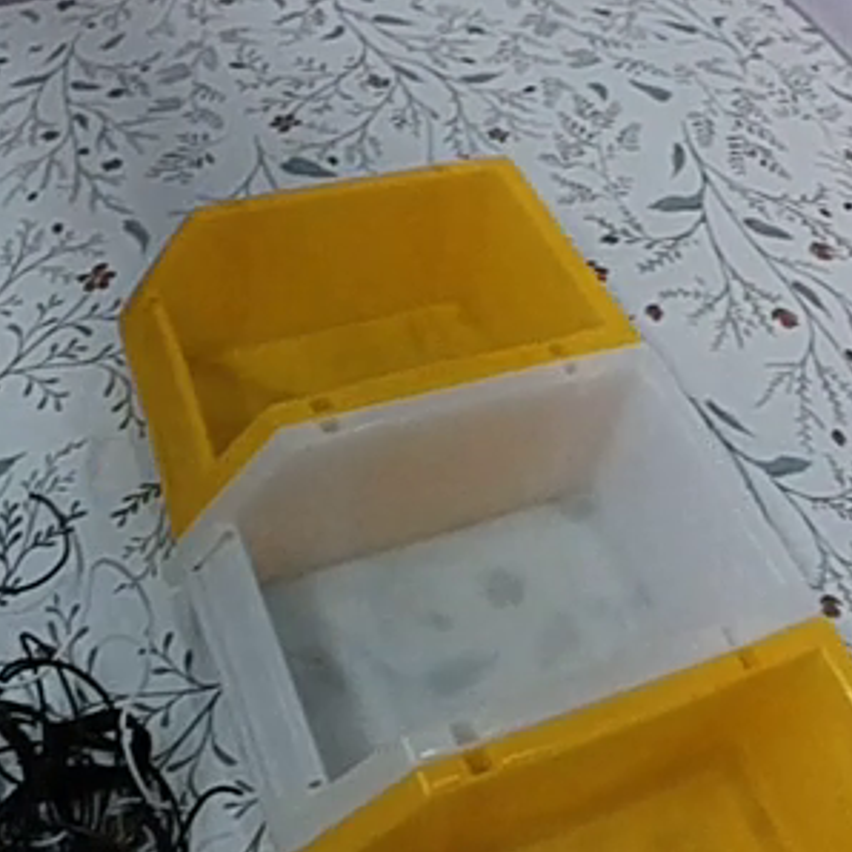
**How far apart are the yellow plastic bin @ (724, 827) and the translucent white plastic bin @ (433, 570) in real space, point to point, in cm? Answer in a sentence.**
The distance of the yellow plastic bin @ (724, 827) from the translucent white plastic bin @ (433, 570) is about 14.6 cm.

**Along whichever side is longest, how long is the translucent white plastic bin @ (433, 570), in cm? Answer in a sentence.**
Judging from the image, the translucent white plastic bin @ (433, 570) is about 18.1 cm long.

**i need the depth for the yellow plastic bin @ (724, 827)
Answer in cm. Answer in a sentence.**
From the lens, the yellow plastic bin @ (724, 827) is about 32.6 cm away.

